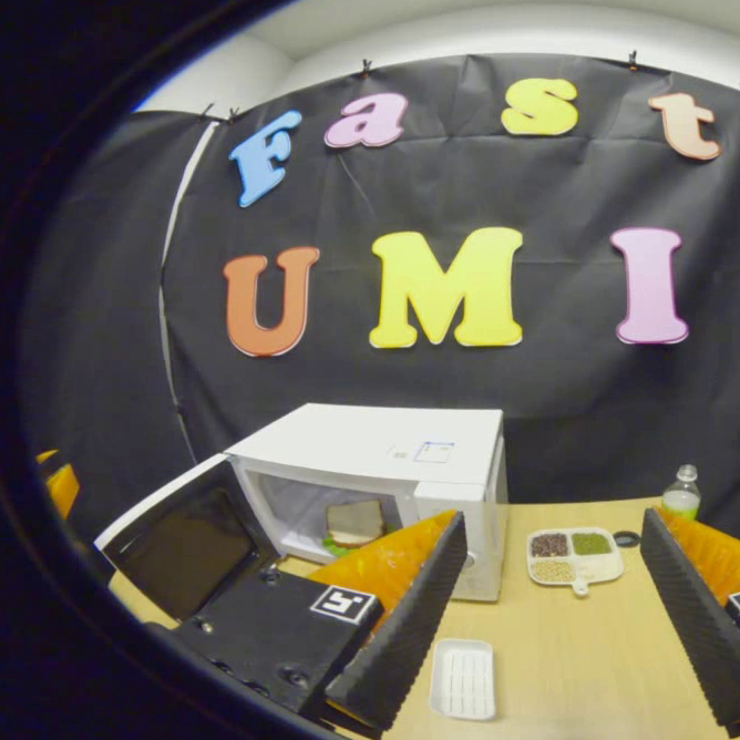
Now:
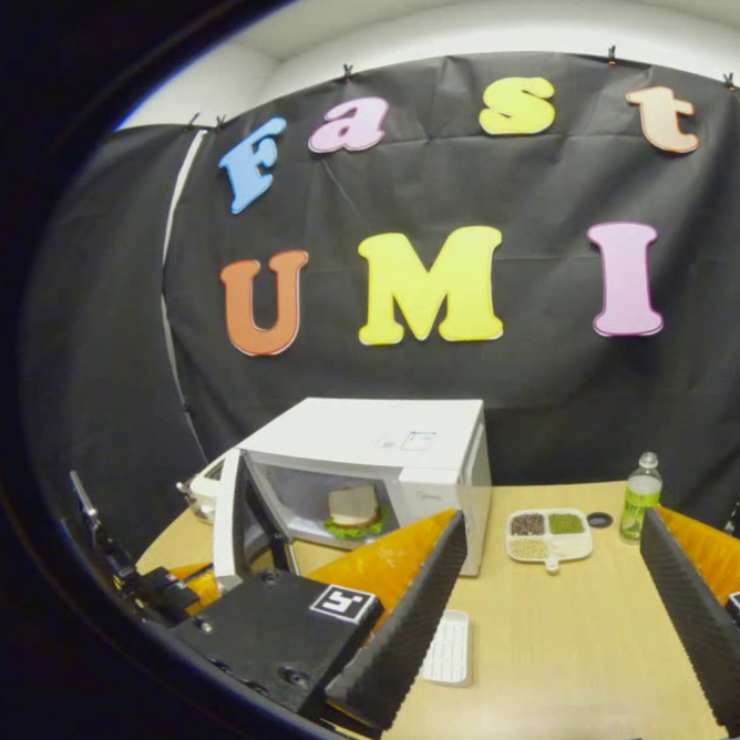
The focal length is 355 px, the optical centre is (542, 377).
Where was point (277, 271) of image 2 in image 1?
[285, 268]
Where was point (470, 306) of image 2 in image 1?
[488, 310]
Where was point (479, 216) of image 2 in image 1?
[499, 217]
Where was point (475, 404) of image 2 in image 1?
[495, 414]
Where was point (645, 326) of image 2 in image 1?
[670, 334]
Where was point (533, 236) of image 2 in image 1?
[555, 239]
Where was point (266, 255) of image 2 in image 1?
[274, 251]
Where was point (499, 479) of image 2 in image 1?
[515, 495]
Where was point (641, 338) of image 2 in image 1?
[666, 347]
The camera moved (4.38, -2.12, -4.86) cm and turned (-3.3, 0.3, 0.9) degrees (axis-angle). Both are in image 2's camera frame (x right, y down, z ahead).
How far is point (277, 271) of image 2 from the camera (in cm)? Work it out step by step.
Same point in image 1: (285, 268)
Lens distortion: too large to triangulate
Depth ≈ 68.7 cm
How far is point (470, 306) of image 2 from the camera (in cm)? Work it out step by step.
Same point in image 1: (488, 310)
Lens distortion: too large to triangulate
Depth ≈ 82.6 cm
